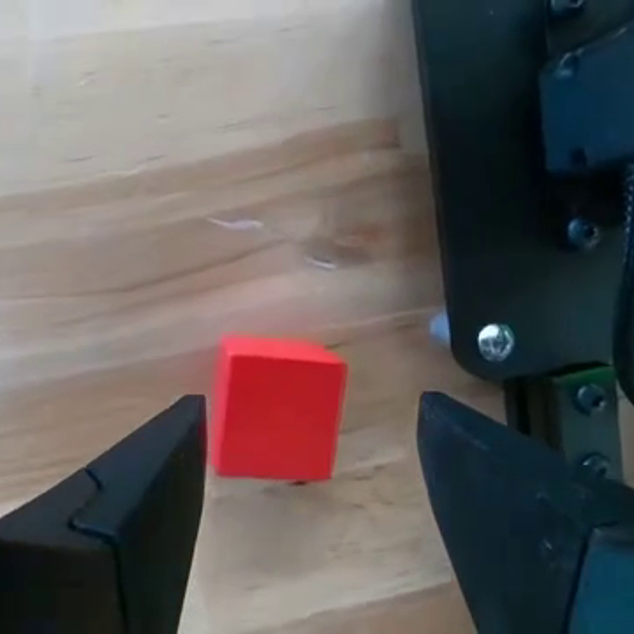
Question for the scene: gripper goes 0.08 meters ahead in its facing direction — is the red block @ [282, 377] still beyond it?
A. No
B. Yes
A. No
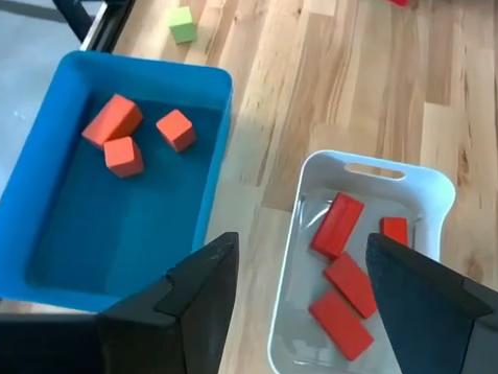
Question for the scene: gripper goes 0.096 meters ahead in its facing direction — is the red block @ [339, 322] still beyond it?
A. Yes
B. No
A. Yes
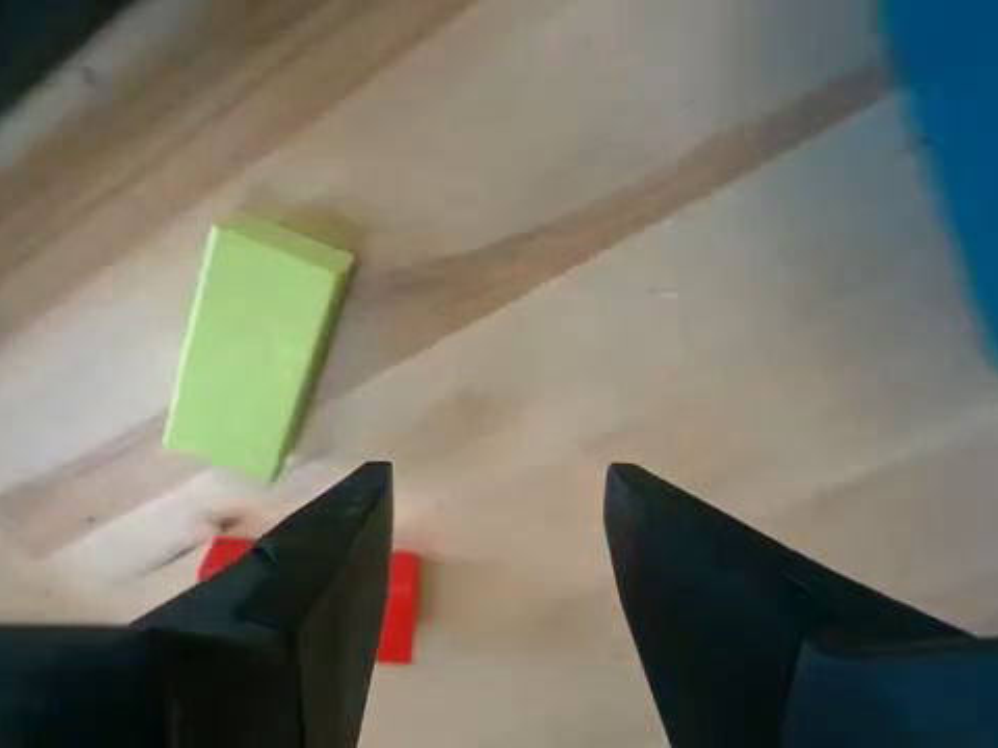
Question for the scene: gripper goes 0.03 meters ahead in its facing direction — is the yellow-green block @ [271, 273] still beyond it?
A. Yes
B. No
A. Yes
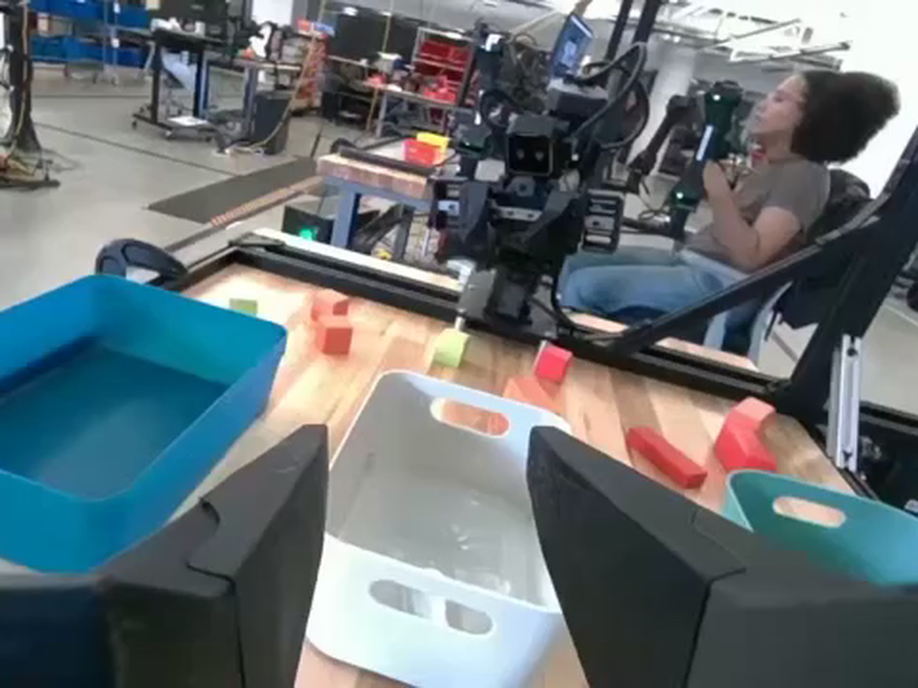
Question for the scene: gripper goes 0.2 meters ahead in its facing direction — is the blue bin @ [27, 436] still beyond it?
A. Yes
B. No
A. Yes
